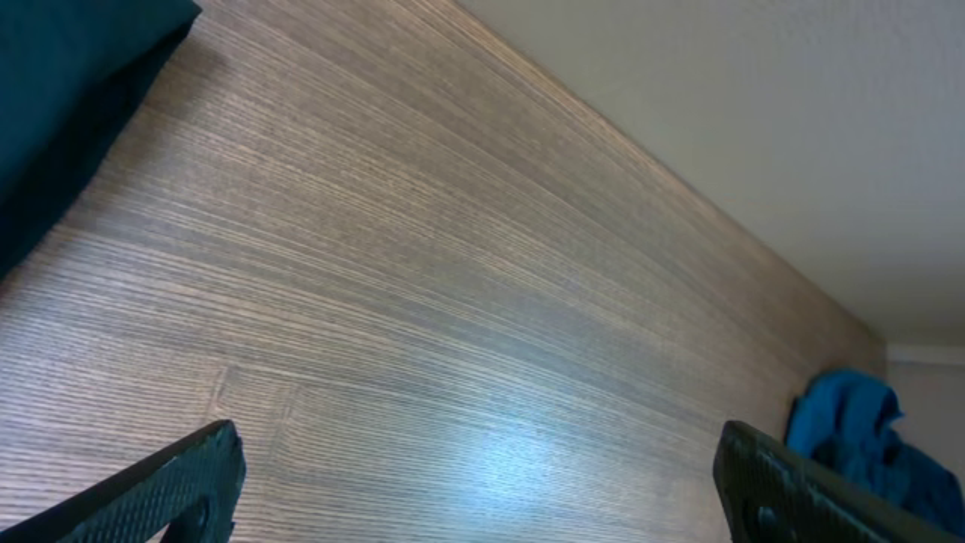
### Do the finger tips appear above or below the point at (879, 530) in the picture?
Above.

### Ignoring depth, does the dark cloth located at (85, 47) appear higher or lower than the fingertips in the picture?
Higher.

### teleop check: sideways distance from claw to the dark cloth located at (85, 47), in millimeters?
Left by 147 mm.

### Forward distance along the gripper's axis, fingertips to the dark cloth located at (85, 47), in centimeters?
12.7 cm.

